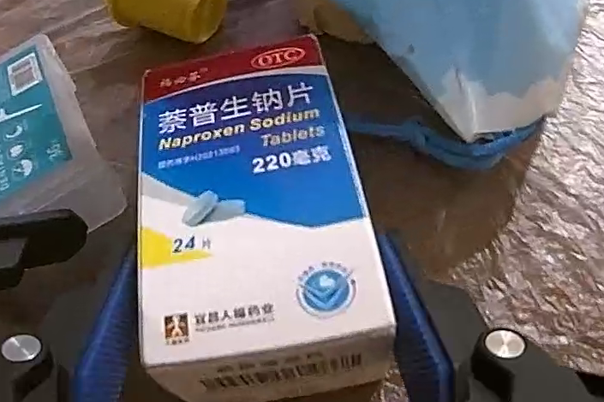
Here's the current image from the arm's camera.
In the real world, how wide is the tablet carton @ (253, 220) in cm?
The tablet carton @ (253, 220) is approximately 4.6 cm in width.
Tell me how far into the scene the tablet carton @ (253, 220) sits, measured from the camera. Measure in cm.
The distance from the camera to the tablet carton @ (253, 220) is 10.2 cm.
